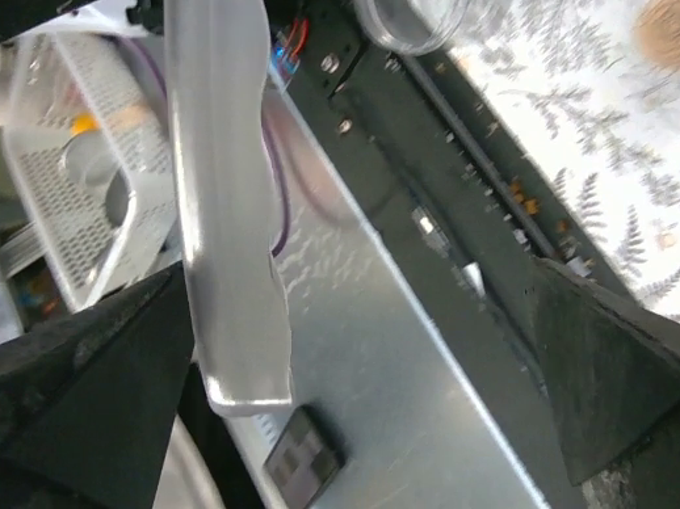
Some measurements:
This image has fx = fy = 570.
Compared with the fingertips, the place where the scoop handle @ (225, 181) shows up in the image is higher.
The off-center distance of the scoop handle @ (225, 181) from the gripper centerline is 3.0cm to the left.
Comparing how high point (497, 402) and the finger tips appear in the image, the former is lower.
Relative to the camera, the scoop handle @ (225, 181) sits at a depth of 12.3cm.
